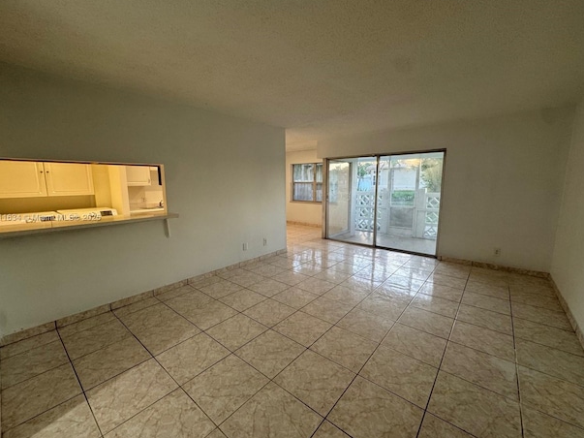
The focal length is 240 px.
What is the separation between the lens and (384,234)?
6.10 meters

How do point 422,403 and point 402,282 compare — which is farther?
point 402,282

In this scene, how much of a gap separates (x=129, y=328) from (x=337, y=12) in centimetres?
306

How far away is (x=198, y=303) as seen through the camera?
278 cm

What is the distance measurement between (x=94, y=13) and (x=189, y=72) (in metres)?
0.81

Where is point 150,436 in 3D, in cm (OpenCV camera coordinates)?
(-78, 120, 131)

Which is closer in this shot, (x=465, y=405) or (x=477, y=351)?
(x=465, y=405)

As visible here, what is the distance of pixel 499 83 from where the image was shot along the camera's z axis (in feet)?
8.17

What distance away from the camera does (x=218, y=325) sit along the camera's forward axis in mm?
2353

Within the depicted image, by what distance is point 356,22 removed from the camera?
1.54 meters

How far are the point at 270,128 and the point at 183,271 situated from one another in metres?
2.77

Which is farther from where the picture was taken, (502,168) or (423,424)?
(502,168)

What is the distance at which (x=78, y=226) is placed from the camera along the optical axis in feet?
7.20

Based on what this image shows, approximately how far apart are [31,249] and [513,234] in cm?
588

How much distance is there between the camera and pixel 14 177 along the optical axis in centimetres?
260

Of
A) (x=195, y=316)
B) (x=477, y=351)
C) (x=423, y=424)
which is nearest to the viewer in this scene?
(x=423, y=424)

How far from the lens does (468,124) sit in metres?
3.87

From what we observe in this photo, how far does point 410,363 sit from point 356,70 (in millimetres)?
2492

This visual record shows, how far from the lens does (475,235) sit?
400cm

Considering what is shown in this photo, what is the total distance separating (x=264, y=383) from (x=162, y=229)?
220 cm

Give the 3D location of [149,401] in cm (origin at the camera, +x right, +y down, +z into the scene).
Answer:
(-91, 117, 152)

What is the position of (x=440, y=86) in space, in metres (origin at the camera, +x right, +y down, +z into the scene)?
(1.56, -1.40, 2.56)

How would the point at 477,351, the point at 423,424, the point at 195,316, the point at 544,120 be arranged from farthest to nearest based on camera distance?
the point at 544,120
the point at 195,316
the point at 477,351
the point at 423,424
